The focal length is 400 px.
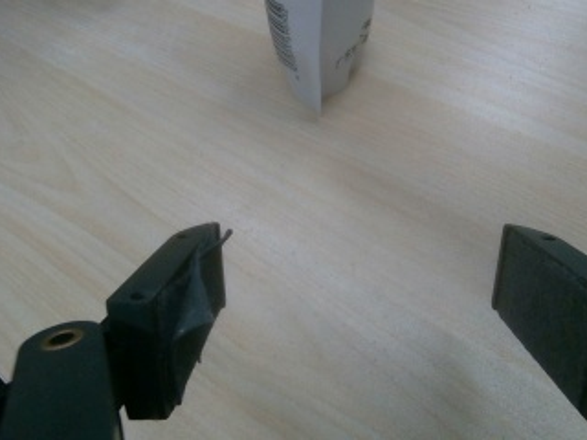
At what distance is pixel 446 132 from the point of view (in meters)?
0.17

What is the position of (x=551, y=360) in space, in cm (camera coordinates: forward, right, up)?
(7.4, 5.0, -2.7)

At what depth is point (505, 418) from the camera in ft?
0.36

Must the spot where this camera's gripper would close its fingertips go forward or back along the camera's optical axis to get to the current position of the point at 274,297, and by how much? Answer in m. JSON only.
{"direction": "forward", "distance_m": 0.029}

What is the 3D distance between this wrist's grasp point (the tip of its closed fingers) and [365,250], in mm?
36

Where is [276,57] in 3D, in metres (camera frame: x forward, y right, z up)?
(0.213, -0.009, 0.087)

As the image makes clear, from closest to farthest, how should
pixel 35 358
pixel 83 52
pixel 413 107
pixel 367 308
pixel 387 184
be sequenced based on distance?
pixel 35 358 → pixel 367 308 → pixel 387 184 → pixel 413 107 → pixel 83 52

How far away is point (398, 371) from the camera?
0.400 ft

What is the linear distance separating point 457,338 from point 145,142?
15.6cm

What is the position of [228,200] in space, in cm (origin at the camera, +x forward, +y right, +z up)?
(16.6, -2.6, 0.8)

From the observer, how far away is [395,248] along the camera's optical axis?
0.14 metres

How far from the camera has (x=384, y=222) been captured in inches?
5.94

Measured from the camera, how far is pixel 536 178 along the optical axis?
0.502 ft

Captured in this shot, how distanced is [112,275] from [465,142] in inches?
5.99

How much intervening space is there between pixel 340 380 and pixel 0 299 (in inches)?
5.03

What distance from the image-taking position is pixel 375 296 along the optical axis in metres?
0.14

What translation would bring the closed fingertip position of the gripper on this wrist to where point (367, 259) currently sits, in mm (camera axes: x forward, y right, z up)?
(32, 10, -8)

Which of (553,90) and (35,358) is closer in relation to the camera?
(35,358)

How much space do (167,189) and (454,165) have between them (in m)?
0.12

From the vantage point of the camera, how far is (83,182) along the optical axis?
181 millimetres

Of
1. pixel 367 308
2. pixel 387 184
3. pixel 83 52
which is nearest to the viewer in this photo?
pixel 367 308

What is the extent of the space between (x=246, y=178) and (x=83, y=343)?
0.11 metres

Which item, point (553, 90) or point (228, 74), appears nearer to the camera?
point (553, 90)

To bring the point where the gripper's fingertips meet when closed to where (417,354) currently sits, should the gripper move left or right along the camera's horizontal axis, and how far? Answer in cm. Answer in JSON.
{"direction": "right", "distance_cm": 2.2}

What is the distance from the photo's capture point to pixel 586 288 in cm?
6.4

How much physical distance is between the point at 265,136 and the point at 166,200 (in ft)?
0.17

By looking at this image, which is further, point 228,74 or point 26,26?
point 26,26
